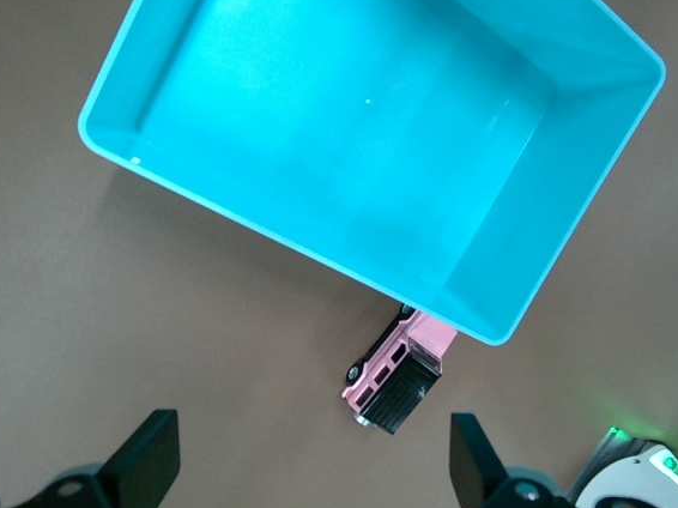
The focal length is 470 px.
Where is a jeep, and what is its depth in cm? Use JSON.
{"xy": [400, 367], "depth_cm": 40.1}
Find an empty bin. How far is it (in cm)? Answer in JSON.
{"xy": [321, 109], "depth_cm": 36.8}
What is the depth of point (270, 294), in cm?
39.6
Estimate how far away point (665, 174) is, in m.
0.467
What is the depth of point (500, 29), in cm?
38.1
